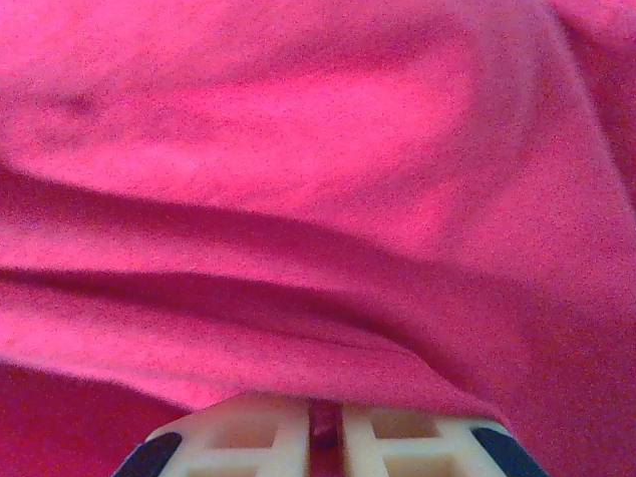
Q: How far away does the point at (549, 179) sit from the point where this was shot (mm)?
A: Roughly 101 mm from the viewpoint.
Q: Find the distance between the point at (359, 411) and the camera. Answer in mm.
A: Estimated at 70 mm.
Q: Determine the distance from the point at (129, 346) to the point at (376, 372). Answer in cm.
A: That's roughly 4.6 cm.
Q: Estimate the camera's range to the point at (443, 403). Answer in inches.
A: I'd say 2.6 in.
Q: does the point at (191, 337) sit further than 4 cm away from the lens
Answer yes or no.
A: yes
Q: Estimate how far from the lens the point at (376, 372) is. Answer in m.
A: It's roughly 0.069 m from the lens.
